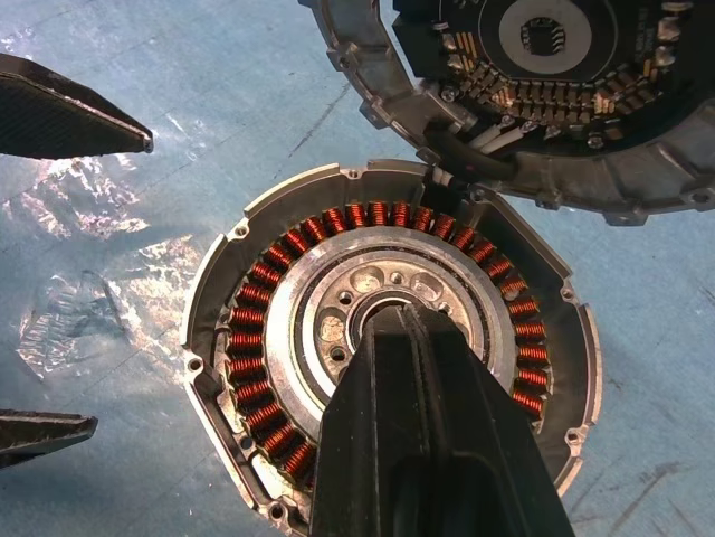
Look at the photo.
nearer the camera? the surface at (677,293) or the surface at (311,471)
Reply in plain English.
Of the surface at (677,293) and the surface at (311,471), the camera is closer to the surface at (311,471).

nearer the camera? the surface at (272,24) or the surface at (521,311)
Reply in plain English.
Of the surface at (272,24) and the surface at (521,311), the camera is closer to the surface at (521,311).

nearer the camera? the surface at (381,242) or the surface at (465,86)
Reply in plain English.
Of the surface at (381,242) and the surface at (465,86), the camera is closer to the surface at (465,86).

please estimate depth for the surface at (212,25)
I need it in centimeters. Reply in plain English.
In this image, the depth of the surface at (212,25) is roughly 19.1 centimetres.

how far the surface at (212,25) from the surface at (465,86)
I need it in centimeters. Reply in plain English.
The Euclidean distance from the surface at (212,25) to the surface at (465,86) measures 14.4 centimetres.

